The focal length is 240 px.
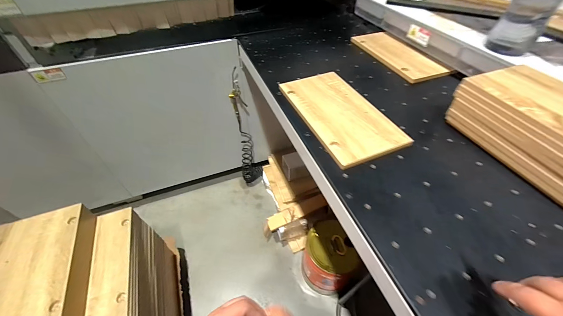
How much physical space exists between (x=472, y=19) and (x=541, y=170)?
600mm

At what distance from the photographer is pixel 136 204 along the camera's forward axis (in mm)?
1497

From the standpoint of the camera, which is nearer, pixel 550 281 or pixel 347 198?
pixel 550 281

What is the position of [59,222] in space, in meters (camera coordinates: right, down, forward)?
(-0.707, 0.206, 0.765)

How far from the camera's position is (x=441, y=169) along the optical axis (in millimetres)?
530

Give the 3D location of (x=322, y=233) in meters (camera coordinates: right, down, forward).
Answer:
(0.181, 0.337, 1.068)

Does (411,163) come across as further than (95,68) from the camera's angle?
No

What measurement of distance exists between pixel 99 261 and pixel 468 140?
111.4 cm

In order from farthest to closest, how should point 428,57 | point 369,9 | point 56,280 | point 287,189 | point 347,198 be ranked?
1. point 287,189
2. point 369,9
3. point 428,57
4. point 56,280
5. point 347,198

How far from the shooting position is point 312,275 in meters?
1.12

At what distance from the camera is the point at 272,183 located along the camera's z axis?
152.7 centimetres

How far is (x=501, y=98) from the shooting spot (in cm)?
50.4

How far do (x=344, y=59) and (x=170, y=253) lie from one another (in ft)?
3.84

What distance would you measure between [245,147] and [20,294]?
3.357 feet

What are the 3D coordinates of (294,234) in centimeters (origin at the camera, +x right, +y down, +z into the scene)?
(7.0, 41.8, 131.3)

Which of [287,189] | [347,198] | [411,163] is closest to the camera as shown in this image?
[347,198]

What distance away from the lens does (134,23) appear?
0.92m

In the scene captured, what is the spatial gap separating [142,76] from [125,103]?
176 millimetres

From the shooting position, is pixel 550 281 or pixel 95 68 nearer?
pixel 550 281

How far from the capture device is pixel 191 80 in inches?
54.79

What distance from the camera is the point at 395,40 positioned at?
91.2 centimetres

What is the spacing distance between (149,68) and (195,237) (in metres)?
0.96

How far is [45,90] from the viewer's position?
95.0 centimetres
